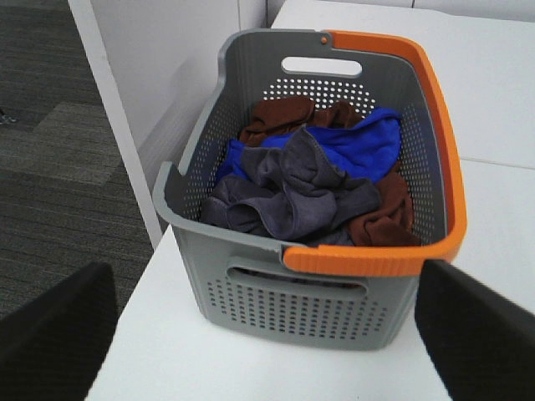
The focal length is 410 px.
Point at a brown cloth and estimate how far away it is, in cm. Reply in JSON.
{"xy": [279, 116], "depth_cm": 62.1}
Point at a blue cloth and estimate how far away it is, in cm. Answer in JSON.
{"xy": [364, 149], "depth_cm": 57.8}
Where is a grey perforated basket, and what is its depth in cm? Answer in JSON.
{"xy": [246, 290], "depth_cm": 38.4}
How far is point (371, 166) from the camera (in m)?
0.569
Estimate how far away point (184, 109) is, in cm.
67.1
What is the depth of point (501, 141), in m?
0.703
